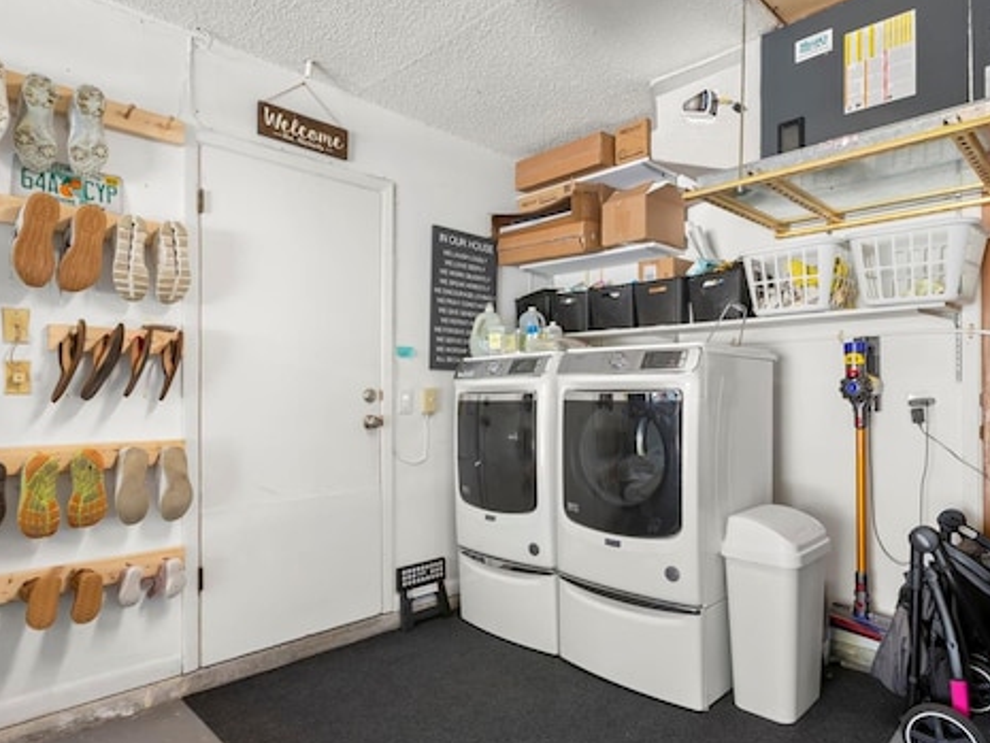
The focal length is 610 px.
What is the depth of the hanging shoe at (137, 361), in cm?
218.8
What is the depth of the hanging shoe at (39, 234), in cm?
195.0
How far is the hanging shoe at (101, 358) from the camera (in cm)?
210.7
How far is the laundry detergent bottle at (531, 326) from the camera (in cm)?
311.9
